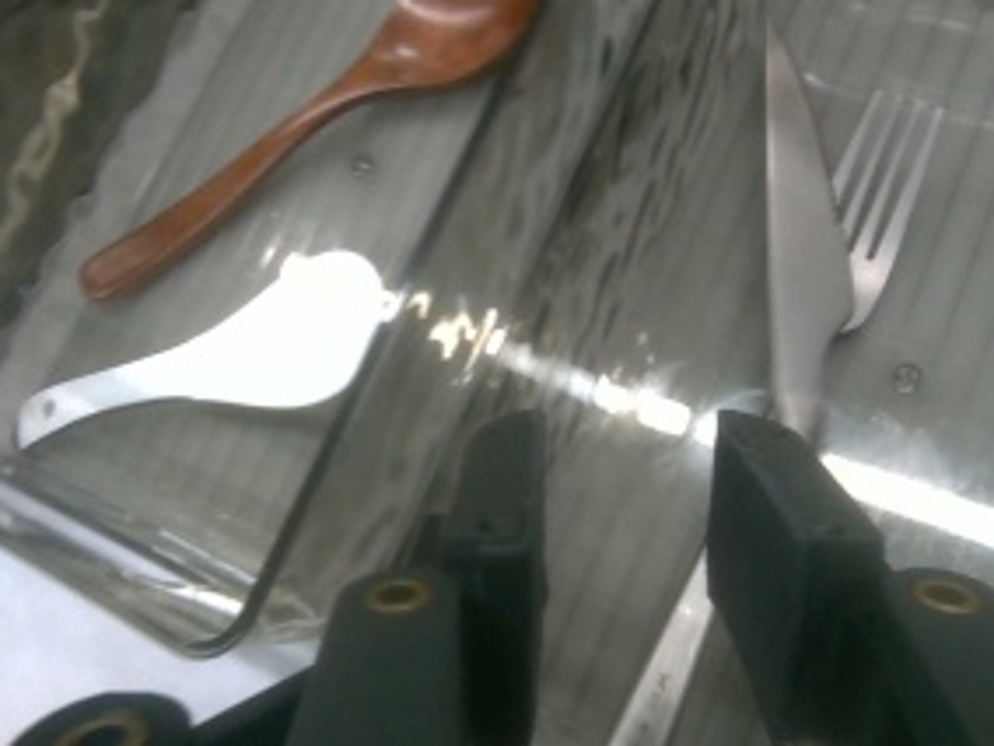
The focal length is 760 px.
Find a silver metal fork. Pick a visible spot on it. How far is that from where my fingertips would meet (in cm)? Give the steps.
Where the fingertips would meet: at (622, 465), depth ≈ 11.2 cm
Silver metal fork: at (887, 159), depth ≈ 21.0 cm
Ahead = object depth - fingertip depth = 21.0 - 11.2 = 9.8 cm
Right of the fingertips ≈ 8.1 cm
Down from the fingertips ≈ -7.9 cm
Straight-line distance = √(ahead² + right² + down²) = √(9.8² + 8.1² + (-7.9)²) = 15.0 cm
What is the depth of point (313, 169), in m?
0.248
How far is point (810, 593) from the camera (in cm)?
7.2
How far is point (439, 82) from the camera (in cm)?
23.5
